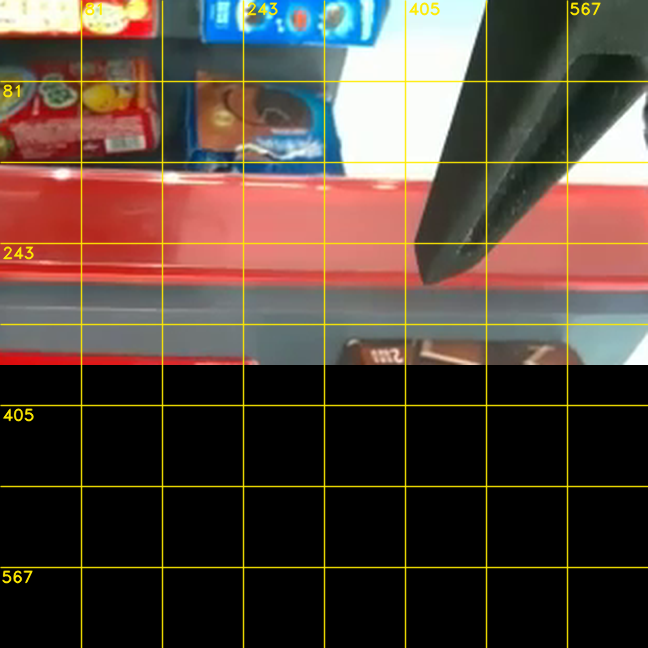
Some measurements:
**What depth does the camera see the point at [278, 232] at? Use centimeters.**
22.3

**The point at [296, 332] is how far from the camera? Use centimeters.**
22.9

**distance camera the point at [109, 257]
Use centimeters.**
20.4

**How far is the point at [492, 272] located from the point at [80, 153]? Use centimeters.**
35.9

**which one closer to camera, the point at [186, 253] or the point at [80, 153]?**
point at [186, 253]

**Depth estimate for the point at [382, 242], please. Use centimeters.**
23.0

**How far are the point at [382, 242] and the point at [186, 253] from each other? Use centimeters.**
6.5

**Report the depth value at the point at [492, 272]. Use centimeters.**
23.9

